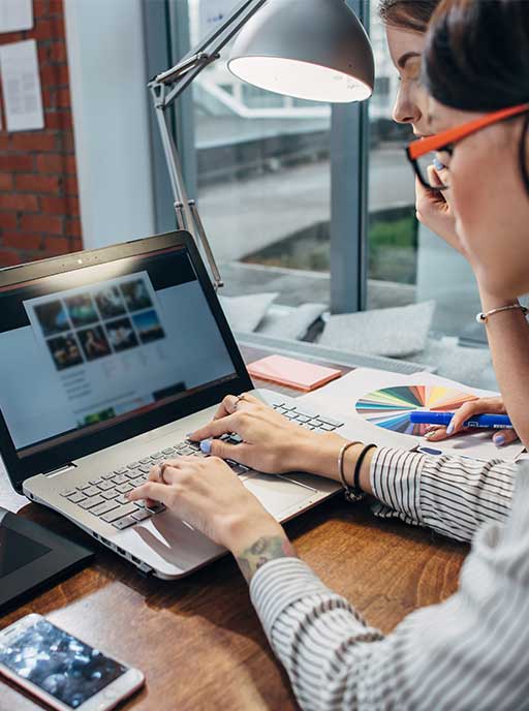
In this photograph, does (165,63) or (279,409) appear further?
(165,63)

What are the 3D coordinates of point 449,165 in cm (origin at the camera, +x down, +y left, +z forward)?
(-15, -15, 64)

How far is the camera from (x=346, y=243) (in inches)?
87.7

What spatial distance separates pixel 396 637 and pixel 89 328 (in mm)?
580

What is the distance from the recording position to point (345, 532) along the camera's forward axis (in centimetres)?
87

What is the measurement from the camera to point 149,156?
8.48ft

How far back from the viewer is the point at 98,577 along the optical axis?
0.80 metres

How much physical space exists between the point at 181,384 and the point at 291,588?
0.46 m

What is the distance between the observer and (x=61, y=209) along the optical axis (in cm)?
258

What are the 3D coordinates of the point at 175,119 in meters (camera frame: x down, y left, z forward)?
(-0.76, 0.29, 2.55)

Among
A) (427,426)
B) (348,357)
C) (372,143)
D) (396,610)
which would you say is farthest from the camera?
(372,143)

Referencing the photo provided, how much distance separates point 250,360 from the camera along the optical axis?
4.72 ft

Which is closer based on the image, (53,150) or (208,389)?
(208,389)

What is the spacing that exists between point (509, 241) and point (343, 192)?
162cm

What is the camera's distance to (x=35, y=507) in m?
0.93

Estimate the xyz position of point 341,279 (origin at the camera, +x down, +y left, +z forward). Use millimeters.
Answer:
(-216, -219, 2268)

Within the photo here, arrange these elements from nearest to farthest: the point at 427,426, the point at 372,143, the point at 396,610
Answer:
the point at 396,610 → the point at 427,426 → the point at 372,143

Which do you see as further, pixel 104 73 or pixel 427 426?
pixel 104 73

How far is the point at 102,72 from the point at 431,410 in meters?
1.75

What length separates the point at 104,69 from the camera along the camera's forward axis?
2.41 metres

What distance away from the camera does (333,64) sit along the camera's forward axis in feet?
3.42

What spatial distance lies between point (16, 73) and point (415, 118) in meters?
1.82

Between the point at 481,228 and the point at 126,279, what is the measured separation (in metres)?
0.55
